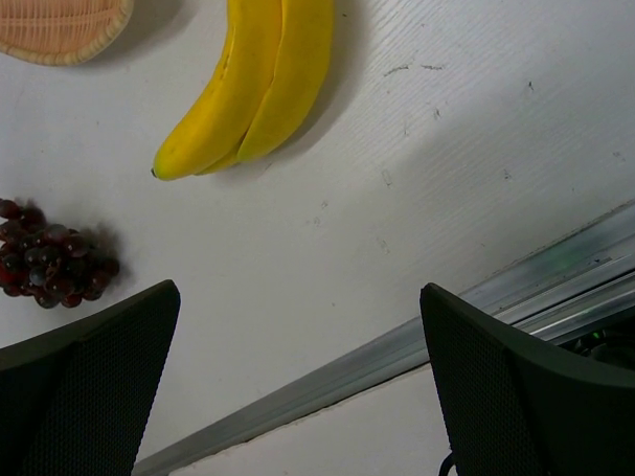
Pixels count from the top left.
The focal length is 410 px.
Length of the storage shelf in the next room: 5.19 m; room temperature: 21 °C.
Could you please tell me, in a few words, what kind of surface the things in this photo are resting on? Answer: A scuffed white surface
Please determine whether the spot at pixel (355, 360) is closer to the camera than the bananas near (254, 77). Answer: Nope
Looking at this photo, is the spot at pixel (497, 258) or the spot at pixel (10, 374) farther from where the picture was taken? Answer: The spot at pixel (497, 258) is deeper.
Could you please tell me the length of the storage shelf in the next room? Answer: The storage shelf in the next room is 5.19 m long.
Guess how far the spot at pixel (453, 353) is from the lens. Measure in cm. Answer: It's 11.5 cm away.
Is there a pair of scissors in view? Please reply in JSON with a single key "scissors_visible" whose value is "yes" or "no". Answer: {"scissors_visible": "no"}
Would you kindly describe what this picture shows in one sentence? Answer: Yellow bananas, a bunch of dark red grapes and part of a woven basket lie on a scuffed white surface with a metal strip along its edge, with two dark gripper fingers in the foreground.
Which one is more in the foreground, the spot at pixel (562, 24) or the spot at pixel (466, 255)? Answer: The spot at pixel (562, 24) is nearer.
